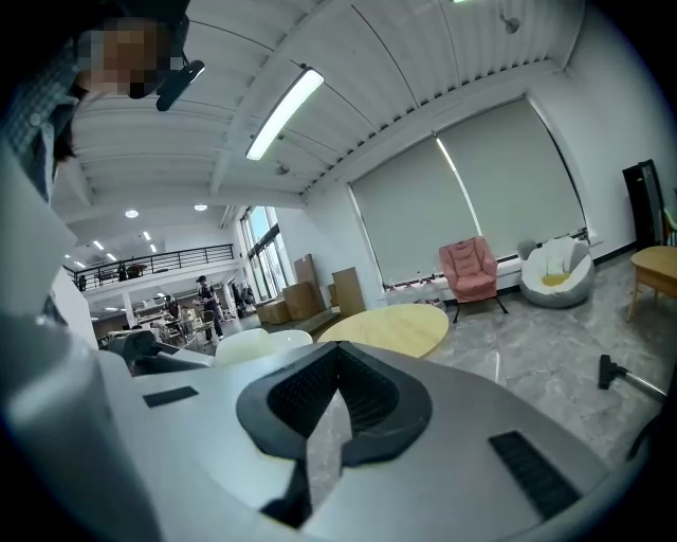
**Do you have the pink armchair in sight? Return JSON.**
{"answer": true}

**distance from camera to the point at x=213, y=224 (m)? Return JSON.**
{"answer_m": 4.57}

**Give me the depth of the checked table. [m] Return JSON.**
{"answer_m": null}

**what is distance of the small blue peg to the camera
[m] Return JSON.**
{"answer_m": null}

